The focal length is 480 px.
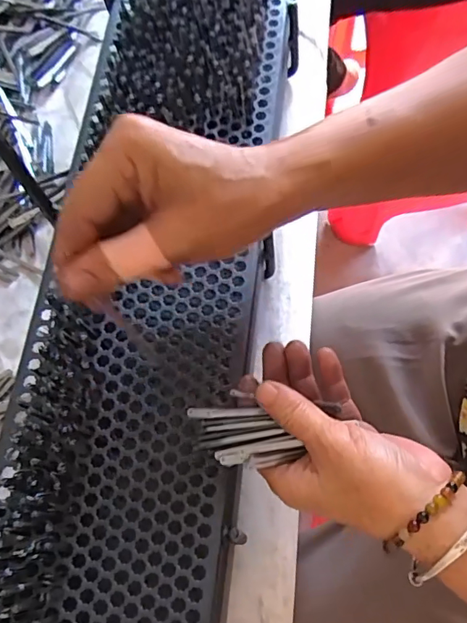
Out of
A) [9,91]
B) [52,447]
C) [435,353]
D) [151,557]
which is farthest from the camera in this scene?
[9,91]

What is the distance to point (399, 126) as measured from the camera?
0.283 m

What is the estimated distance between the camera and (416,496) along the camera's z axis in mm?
210

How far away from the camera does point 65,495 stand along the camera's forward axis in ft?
0.931

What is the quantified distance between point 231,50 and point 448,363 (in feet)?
0.959

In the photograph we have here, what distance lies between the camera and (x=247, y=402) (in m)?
0.291

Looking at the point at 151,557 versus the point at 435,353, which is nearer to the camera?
the point at 151,557

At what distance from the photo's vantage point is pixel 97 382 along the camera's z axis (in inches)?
12.36

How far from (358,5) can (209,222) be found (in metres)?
0.630

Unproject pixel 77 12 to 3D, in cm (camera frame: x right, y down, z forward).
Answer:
(-14.5, -27.5, 57.7)

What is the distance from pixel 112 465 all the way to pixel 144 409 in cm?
3.9

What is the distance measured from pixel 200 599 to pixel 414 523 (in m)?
0.128

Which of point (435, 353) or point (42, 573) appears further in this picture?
point (435, 353)

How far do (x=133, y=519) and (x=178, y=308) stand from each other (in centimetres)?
13.7

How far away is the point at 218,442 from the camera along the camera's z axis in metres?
0.276

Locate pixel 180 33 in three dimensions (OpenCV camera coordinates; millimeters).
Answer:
(-35, -196, 428)

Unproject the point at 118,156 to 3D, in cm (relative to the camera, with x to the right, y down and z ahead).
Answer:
(-4.9, -6.3, 24.7)

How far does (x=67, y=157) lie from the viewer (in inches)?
19.37

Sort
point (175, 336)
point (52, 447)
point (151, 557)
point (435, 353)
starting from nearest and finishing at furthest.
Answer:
point (151, 557) → point (52, 447) → point (175, 336) → point (435, 353)

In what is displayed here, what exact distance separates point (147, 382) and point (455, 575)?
209 mm

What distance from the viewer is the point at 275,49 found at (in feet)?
1.435

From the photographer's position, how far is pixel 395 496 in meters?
0.211

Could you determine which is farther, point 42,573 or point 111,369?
point 111,369
